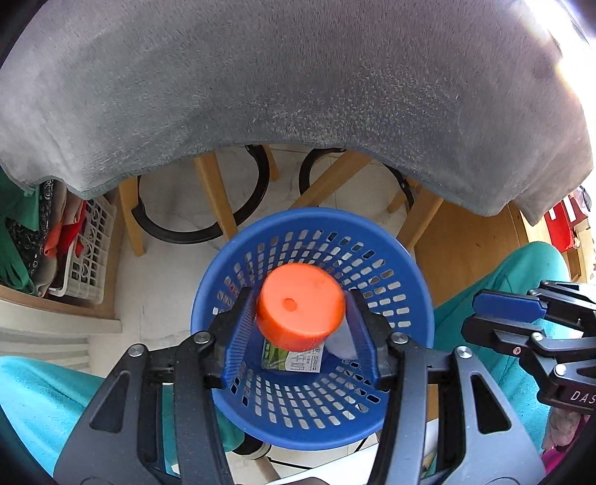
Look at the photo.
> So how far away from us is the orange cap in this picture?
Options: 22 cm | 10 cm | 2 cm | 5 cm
10 cm
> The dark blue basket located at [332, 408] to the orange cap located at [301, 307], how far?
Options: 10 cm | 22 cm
22 cm
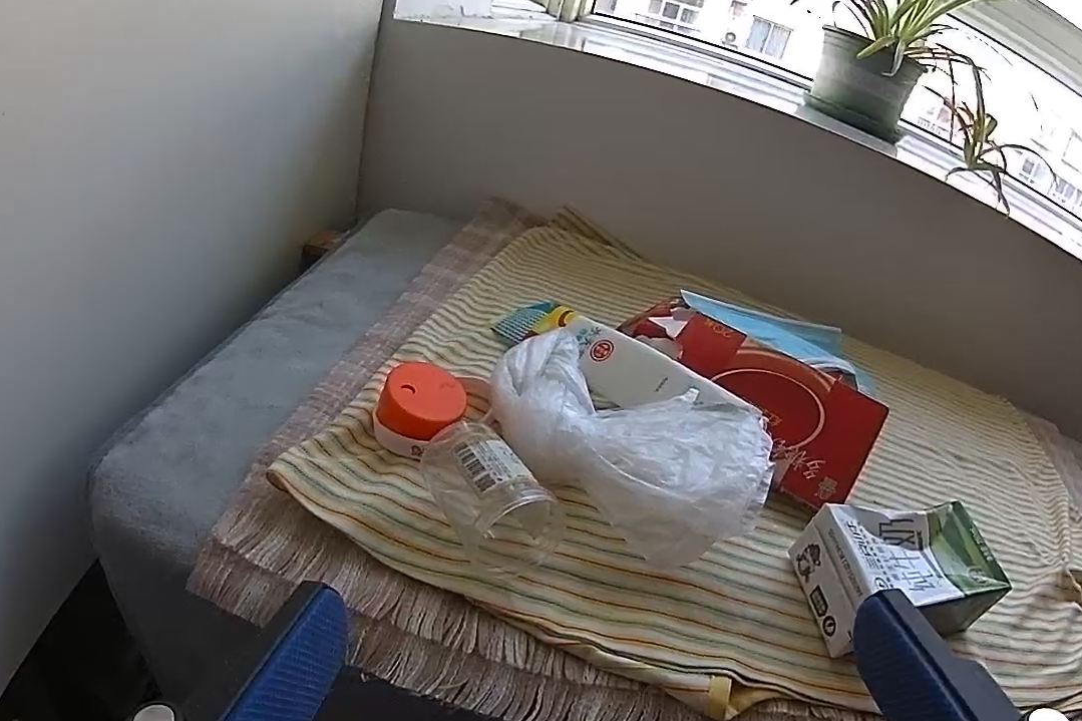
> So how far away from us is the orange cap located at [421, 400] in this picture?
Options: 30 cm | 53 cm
30 cm
